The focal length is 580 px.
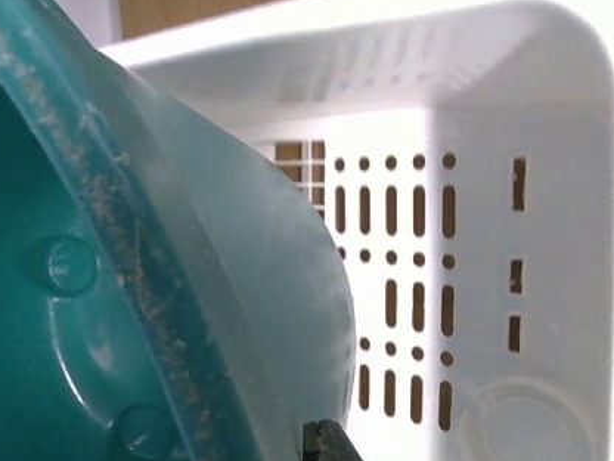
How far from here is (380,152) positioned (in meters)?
0.358

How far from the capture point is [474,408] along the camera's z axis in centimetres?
33.4

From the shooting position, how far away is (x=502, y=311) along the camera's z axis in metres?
0.322

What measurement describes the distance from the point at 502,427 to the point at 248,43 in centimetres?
24.7

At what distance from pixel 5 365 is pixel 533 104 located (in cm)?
26.4

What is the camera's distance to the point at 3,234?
173 mm

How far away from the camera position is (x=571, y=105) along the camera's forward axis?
0.941ft

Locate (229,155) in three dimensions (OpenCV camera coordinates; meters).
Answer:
(-0.018, -0.017, 0.132)

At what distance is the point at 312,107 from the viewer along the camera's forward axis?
13.57 inches

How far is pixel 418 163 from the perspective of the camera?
348 millimetres

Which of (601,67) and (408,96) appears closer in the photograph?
(601,67)

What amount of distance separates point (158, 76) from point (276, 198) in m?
0.160

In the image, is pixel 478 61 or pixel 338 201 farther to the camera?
pixel 338 201

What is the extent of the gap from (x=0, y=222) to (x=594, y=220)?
0.266 metres

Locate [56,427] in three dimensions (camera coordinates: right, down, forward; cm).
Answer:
(-8.0, 6.3, 18.0)

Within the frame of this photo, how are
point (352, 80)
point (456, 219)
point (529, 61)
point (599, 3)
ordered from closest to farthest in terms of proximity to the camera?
point (599, 3)
point (529, 61)
point (352, 80)
point (456, 219)

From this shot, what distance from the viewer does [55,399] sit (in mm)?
183

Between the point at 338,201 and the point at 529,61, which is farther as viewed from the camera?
the point at 338,201

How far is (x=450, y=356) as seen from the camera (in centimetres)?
34.4

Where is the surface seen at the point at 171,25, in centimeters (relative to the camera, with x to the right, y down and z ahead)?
(-11.5, -17.4, 49.1)

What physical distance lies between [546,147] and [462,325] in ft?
0.355

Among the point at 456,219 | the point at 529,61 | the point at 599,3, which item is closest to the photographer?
the point at 599,3

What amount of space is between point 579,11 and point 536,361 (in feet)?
0.680
